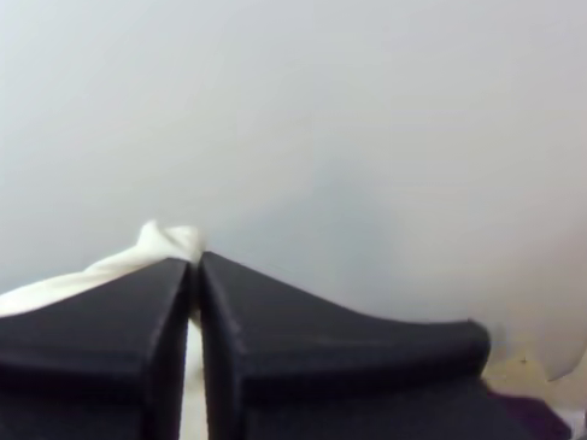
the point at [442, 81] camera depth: 459 mm.
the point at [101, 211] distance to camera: 502 mm.
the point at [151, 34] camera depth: 403 mm.
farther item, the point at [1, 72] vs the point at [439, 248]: The point at [439, 248].
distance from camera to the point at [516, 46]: 445 mm.
